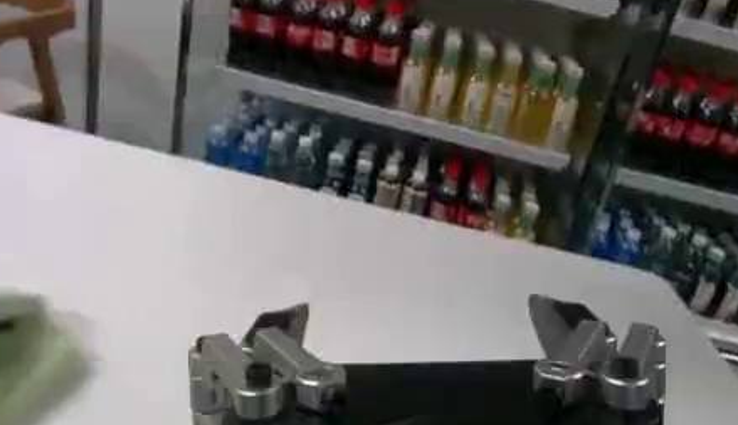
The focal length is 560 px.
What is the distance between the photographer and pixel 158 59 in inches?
78.39

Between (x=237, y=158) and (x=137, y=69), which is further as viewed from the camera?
(x=137, y=69)

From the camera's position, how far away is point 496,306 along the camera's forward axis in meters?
0.499

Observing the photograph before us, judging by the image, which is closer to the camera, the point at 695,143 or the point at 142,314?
the point at 142,314

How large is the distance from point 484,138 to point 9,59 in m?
1.822

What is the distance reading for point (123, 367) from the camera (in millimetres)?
352

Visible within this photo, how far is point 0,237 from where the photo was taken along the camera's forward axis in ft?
1.468

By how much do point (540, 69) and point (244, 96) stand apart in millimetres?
829

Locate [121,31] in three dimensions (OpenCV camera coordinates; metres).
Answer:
(-0.856, -0.632, 1.977)

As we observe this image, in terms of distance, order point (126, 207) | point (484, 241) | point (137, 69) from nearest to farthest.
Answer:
point (126, 207), point (484, 241), point (137, 69)

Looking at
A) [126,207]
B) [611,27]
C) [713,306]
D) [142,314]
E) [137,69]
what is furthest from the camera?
[137,69]

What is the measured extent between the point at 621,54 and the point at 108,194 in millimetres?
1015

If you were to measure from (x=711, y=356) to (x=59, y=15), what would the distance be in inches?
64.48

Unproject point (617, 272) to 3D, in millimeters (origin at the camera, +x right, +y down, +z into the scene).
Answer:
(282, 69, 612)

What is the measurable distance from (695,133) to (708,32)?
23.1cm

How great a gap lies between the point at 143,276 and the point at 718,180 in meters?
1.336

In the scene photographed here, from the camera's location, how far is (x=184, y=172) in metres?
0.617

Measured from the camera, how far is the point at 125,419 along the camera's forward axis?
318mm

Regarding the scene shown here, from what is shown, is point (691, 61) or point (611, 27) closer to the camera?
point (611, 27)

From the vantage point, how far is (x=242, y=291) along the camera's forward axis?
0.446 metres

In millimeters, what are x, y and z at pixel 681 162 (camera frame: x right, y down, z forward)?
(763, -123, 1298)

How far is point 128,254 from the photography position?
18.06 inches

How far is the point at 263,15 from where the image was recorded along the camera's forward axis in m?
1.297
